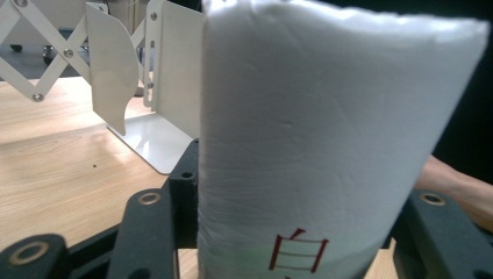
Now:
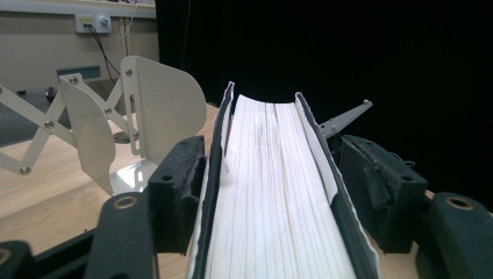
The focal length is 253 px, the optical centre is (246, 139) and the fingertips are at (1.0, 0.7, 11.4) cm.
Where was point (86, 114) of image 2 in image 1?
[106, 51]
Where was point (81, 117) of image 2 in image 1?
[100, 54]
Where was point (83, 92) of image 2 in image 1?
[112, 19]
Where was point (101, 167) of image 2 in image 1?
[115, 111]
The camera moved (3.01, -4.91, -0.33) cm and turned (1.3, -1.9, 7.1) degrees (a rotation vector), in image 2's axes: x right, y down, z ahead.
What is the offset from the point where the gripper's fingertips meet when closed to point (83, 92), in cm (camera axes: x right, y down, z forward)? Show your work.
Same point in image 1: (112, 19)
Lens distortion: small
With the camera's turn undone = (112, 19) rotated by (-1.3, 1.9, -7.1) degrees = (111, 44)
Shift in y = 44 − 92 = -48 px
Pixels from centre = 44 − 139 = -95 px
Depth = (focal length × move down − pixels from centre × move ahead) ÷ shift = (253 × (-4.91) − (-95) × (-0.33)) ÷ (-48) = (-1242.23 − 31.35) ÷ (-48) = -1273.58 ÷ (-48) = 26.5 cm
Right of the camera ≈ -17.3 cm
Down from the camera ≈ -5.0 cm
From the fingertips = (right, down, depth) − fingertips = (-17.3, -5.0, 26.5) − (1.0, 0.7, 11.4) = (-18.3, -5.7, 15.1) cm
Is that point where the fingertips would close? no
